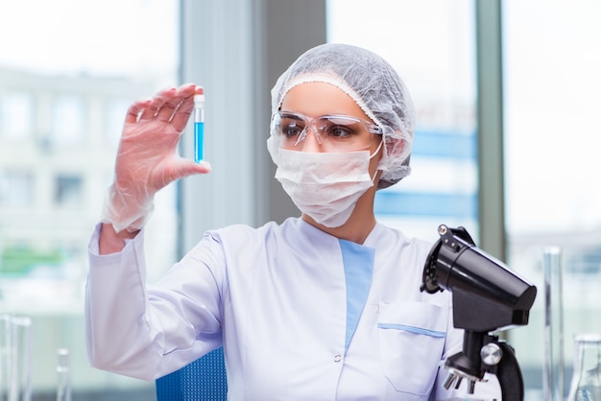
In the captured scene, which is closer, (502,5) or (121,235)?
(121,235)

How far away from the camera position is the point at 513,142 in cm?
371

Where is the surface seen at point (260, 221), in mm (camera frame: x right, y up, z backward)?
(-156, -81, -3225)

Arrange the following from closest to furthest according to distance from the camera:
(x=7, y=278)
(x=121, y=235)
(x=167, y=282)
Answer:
(x=121, y=235), (x=167, y=282), (x=7, y=278)

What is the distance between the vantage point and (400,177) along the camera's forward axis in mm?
1566

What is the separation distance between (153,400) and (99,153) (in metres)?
0.96

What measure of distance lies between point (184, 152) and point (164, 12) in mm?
552

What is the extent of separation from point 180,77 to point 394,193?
102 cm

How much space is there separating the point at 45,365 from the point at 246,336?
1873 mm

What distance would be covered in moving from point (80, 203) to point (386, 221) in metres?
1.26

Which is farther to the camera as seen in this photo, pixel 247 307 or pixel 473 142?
pixel 473 142

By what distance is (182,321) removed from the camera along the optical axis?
1281 mm

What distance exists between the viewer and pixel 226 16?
3258 millimetres

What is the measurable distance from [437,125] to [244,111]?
89 cm

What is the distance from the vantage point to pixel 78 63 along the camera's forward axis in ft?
10.1

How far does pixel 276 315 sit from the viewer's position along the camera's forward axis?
139cm

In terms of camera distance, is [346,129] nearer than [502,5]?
Yes

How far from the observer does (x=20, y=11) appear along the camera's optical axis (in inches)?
119

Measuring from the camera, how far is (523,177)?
370 cm

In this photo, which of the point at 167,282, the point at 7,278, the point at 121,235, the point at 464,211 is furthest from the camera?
the point at 464,211

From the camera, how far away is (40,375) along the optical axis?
9.84 feet

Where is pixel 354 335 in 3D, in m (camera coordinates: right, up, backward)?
(0.09, -0.23, -1.38)

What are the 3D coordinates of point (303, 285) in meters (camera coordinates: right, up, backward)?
(0.01, -0.15, -1.43)
